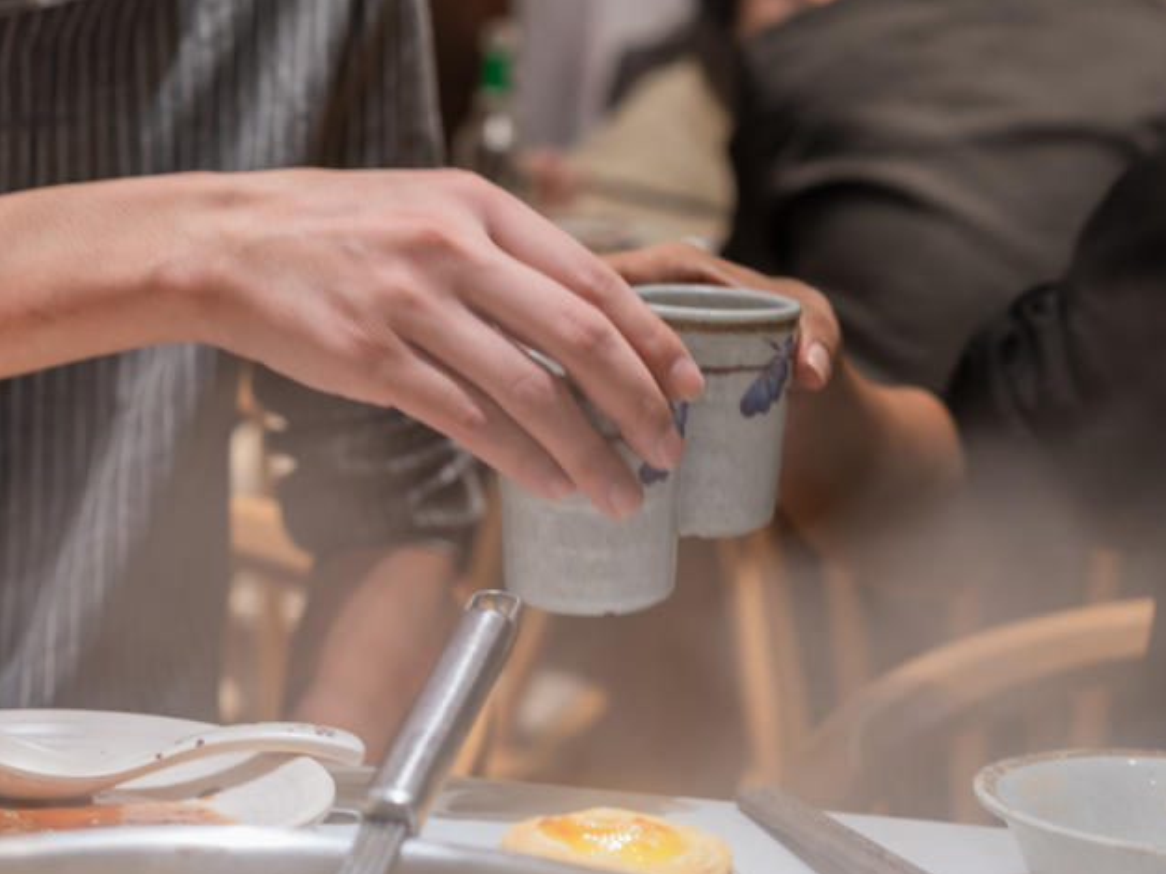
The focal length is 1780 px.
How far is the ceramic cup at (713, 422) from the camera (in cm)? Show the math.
Edges: (717, 285), (717, 540)
Real span ≈ 12.1 cm
Span in the image = 540 − 285 = 255 px
Depth = focal length × real span / span in the image = 1780 × 12.1 / 255 = 84.5 cm
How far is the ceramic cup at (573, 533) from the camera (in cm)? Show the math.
Edges: (501, 530), (678, 530)
Real span ≈ 8.1 cm
Span in the image = 678 − 501 = 177 px
Depth = focal length × real span / span in the image = 1780 × 8.1 / 177 = 81.5 cm
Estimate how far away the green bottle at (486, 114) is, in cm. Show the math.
Edges: (499, 18), (496, 183)
Real span ≈ 25.3 cm
Span in the image = √((499 − 496)² + (183 − 18)²) = 165 px
Depth = focal length × real span / span in the image = 1780 × 25.3 / 165 = 272.9 cm
